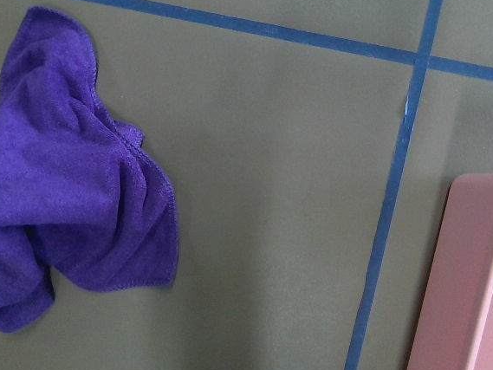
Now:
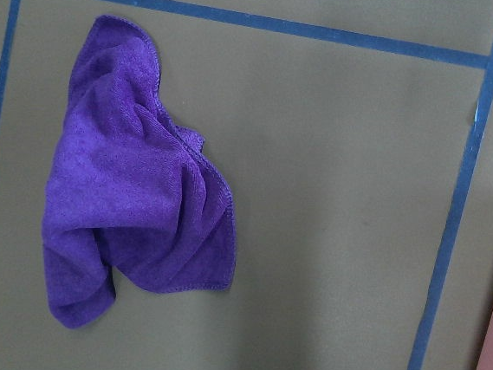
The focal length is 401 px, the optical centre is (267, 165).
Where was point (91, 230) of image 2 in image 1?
[22, 228]
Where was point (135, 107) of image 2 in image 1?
[70, 101]
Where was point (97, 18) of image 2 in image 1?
[29, 10]
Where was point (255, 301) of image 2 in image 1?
[199, 296]
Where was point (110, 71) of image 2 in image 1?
[42, 64]
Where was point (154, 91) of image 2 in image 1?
[91, 85]
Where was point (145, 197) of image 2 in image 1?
[80, 193]
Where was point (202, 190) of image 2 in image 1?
[142, 185]
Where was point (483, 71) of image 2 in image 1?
[412, 67]
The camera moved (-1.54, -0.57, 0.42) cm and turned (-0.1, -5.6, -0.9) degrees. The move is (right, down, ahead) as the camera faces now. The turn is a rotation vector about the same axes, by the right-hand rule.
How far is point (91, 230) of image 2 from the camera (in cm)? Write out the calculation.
Same point in image 1: (22, 228)
Lens distortion: small
Corrected for the turn = (22, 228) rotated by (0.1, 5.6, 0.9) degrees = (72, 221)
Shift in x = 72 - 91 = -19 px
Pixels from centre = 72 - 267 = -195 px
Depth = (focal length × move right - pixels from centre × move ahead) / shift = (401 × (-1.54) - (-195) × 0.42) / (-19) = (-617.54 - (-81.9)) / (-19) = -535.64 / (-19) = 28.2 cm
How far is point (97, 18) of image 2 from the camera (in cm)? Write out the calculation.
Same point in image 1: (29, 10)
Lens distortion: small
Corrected for the turn = (29, 10) rotated by (0.1, 5.6, 0.9) degrees = (81, 14)
Shift in x = 81 - 97 = -16 px
Pixels from centre = 81 - 267 = -186 px
Depth = (focal length × move right - pixels from centre × move ahead) / shift = (401 × (-1.54) - (-186) × 0.42) / (-16) = (-617.54 - (-78.12)) / (-16) = -539.42 / (-16) = 33.7 cm
